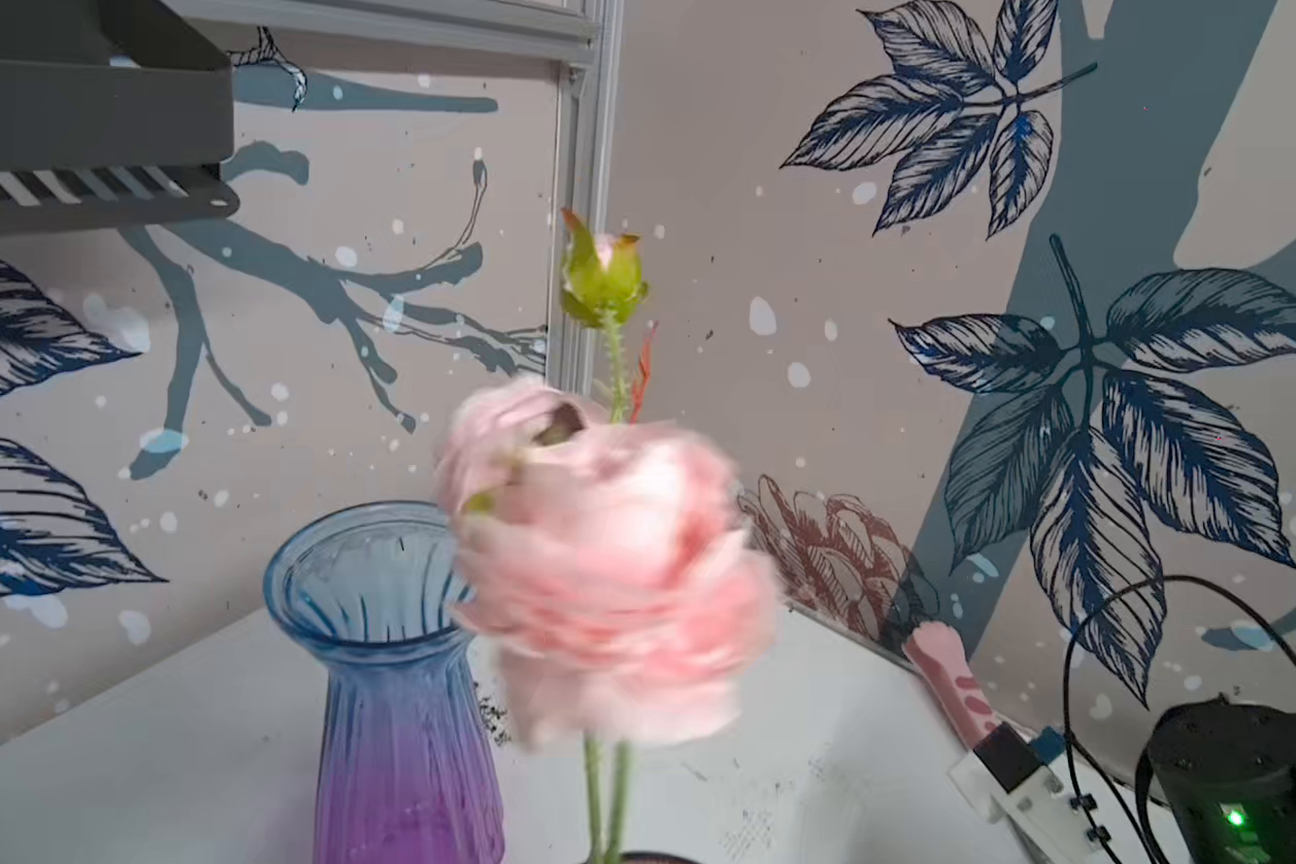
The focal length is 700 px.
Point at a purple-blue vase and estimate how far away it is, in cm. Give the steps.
Pixel: (400, 772)
Edges: (321, 736), (479, 708)
Apparent span = sqrt((479 - 321)^2 + (736 - 708)^2) = 160 px
Physical span: about 7.7 cm
Depth = focal length * physical span / apparent span = 700 * 7.7 / 160 = 33.7 cm
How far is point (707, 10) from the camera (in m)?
0.579
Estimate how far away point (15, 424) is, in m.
0.418
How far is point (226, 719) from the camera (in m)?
0.491
